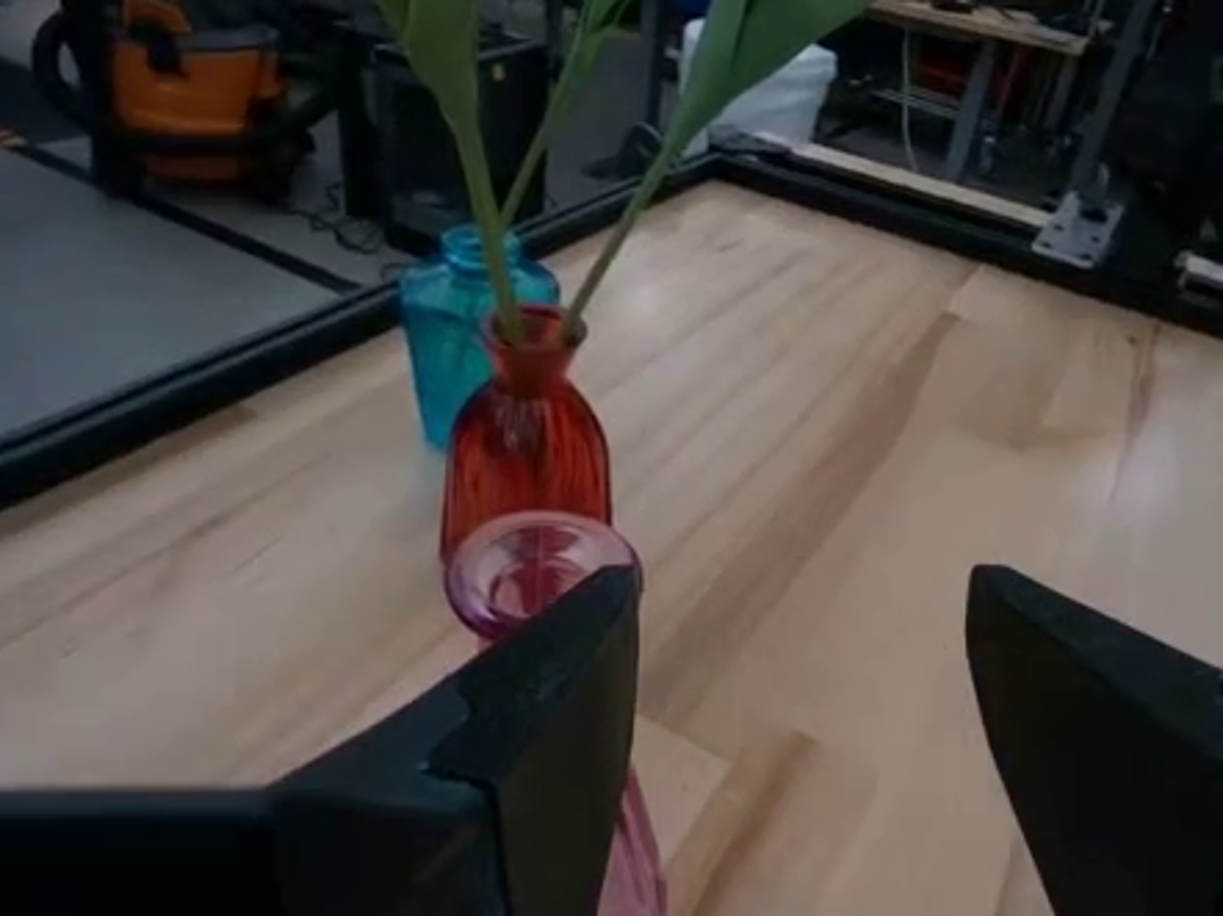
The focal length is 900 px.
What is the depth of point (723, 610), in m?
0.365
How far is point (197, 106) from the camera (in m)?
2.415
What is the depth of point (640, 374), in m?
0.508
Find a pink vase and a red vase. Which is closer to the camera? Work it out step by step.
Pink vase: at (535, 549), depth ≈ 16.5 cm
Red vase: at (529, 458), depth ≈ 31.9 cm
Depths: 16.5 < 31.9
Closer: pink vase
